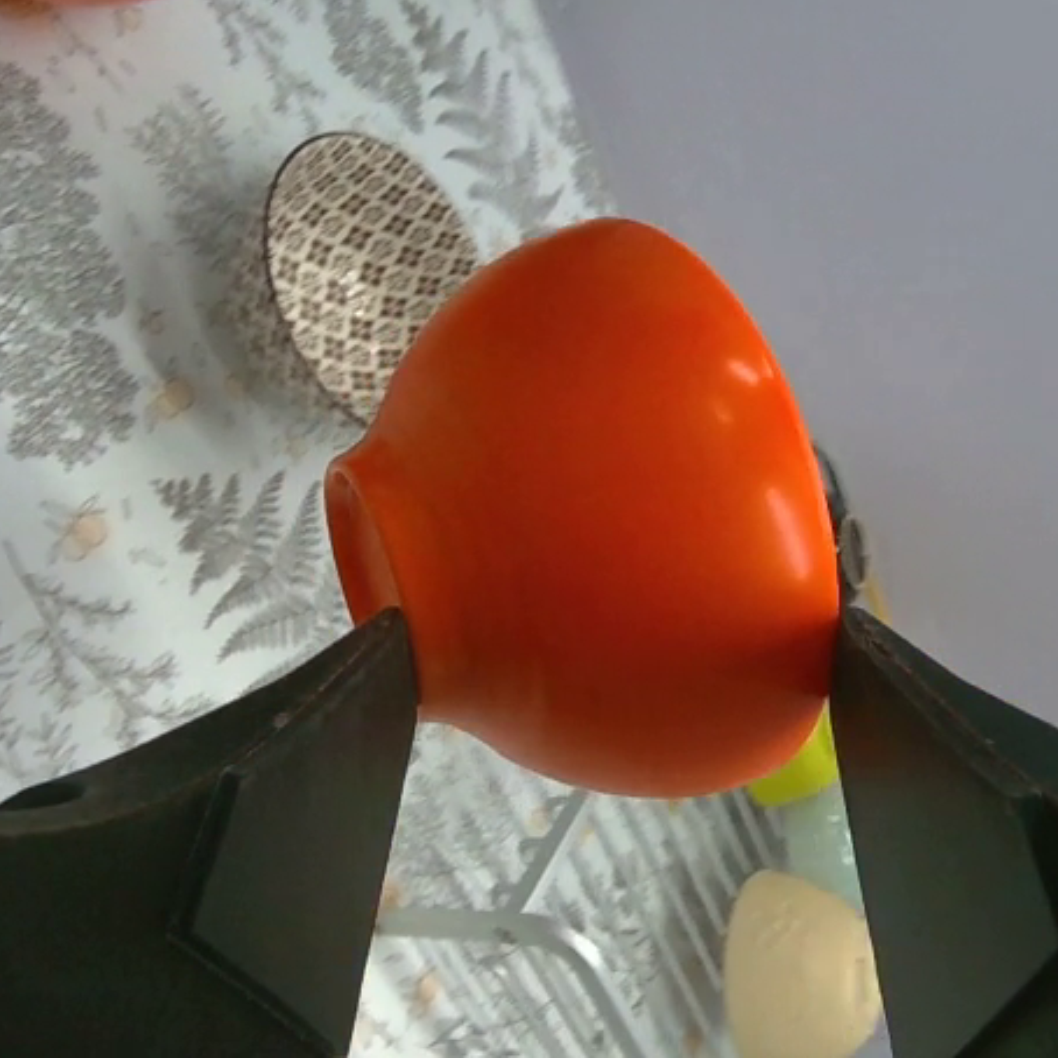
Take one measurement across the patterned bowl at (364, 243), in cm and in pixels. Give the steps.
Real span ≈ 10.8 cm
Edge pixels: (258, 391), (415, 163)
Apparent span = √((415 − 258)² + (391 − 163)²) = 277 px
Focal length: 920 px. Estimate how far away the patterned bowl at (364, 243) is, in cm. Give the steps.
Depth = focal length × real span / apparent span = 920 × 10.8 / 277 = 35.9 cm
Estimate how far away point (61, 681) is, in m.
0.27
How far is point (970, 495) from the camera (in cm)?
66.4
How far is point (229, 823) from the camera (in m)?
0.08
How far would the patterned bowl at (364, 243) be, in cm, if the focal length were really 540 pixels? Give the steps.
Depth = focal length × real span / apparent span = 540 × 10.8 / 277 = 21.1 cm
